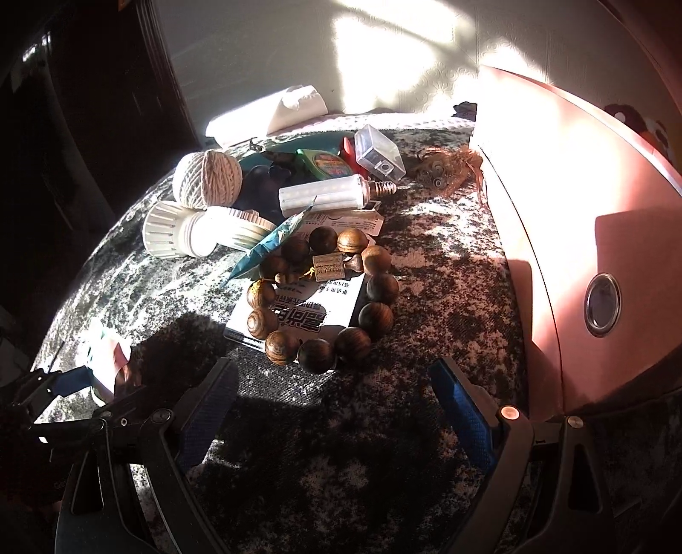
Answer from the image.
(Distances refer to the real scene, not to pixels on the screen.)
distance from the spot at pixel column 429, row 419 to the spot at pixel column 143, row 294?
Somewhere around 25.3 cm.

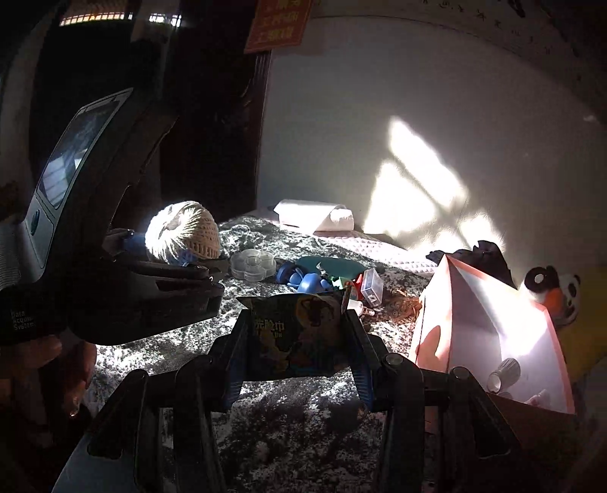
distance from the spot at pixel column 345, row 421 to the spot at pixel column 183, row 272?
Somewhere around 26.8 cm.

